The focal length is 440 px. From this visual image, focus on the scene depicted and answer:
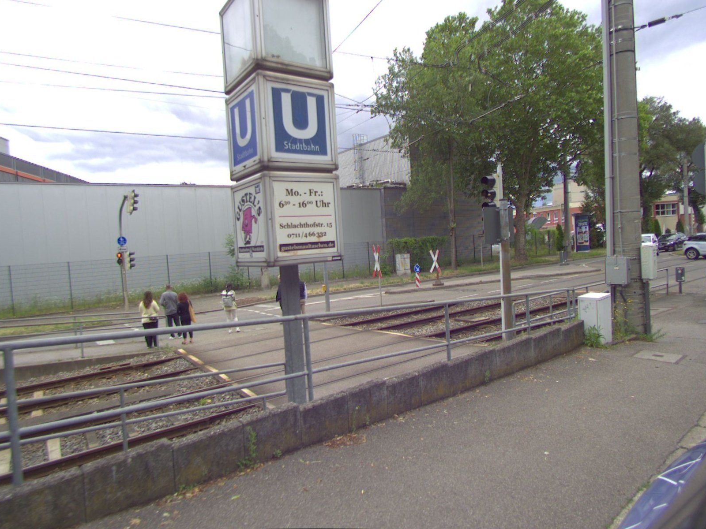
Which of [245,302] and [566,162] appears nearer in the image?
[245,302]

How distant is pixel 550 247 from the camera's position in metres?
48.4

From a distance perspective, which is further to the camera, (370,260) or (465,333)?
(370,260)

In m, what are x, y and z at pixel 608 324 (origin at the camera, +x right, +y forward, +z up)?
(4.19, 7.58, -0.95)

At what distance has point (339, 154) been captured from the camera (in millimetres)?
3987

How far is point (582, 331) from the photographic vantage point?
24.2 ft

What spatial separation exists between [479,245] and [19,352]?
40.7 meters

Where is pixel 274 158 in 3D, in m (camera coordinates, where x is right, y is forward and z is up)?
(-0.65, 3.59, 0.84)

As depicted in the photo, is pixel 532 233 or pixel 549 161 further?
pixel 532 233

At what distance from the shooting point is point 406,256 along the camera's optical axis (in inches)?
1373

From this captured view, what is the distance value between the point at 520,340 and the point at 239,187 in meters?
8.34

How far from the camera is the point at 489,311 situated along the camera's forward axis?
53.2 ft

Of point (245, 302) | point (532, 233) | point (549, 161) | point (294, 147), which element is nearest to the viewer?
point (294, 147)

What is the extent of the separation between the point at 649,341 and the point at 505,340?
9.81 feet

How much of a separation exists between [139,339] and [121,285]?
49.0 feet

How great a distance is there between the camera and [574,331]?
23.5 feet

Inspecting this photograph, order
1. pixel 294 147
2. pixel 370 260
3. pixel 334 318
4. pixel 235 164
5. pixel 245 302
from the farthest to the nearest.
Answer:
1. pixel 370 260
2. pixel 245 302
3. pixel 334 318
4. pixel 235 164
5. pixel 294 147

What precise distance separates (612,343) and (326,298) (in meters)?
15.9

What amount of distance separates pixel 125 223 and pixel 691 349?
27424 millimetres

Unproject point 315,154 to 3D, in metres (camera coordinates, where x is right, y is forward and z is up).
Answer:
(-0.34, 3.89, 0.95)

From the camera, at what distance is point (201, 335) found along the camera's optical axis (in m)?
14.0

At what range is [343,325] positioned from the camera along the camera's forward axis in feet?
45.4

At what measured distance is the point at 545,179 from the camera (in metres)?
41.7
